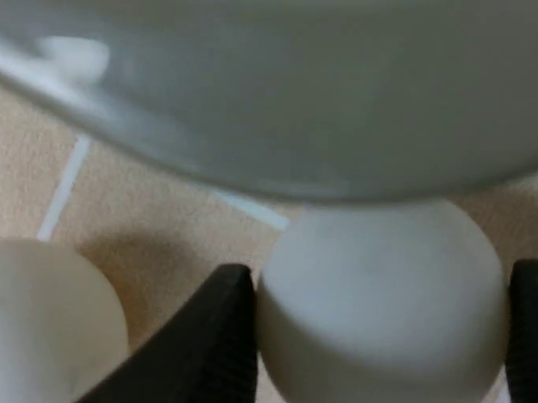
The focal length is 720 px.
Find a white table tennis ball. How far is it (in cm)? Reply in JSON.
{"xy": [384, 326], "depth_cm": 9.6}
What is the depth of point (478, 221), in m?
0.132
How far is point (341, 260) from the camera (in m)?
0.101
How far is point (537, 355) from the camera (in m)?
0.100
